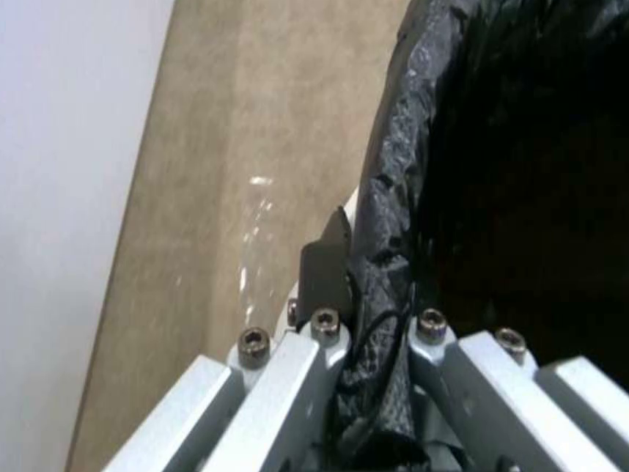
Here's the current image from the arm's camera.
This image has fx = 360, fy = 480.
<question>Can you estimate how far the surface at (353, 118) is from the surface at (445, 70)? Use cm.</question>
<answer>~52.7 cm.</answer>
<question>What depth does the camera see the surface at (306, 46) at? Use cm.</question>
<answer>~71.4 cm.</answer>
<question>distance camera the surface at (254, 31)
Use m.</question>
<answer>~0.729 m.</answer>
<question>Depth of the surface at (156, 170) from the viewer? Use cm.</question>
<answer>~58.4 cm.</answer>
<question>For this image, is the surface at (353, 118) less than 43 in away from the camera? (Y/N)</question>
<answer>Y.</answer>
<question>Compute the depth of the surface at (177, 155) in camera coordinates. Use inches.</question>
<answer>~23.5 in.</answer>
